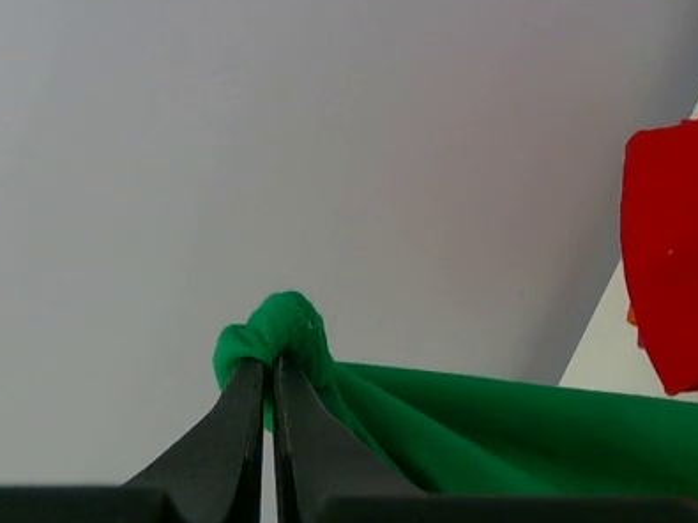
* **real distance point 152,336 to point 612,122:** 0.44 m
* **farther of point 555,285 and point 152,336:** point 555,285
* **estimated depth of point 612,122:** 0.64 m
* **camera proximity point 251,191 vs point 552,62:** point 251,191
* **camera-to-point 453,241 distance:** 0.60 m
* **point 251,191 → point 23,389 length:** 0.22 m
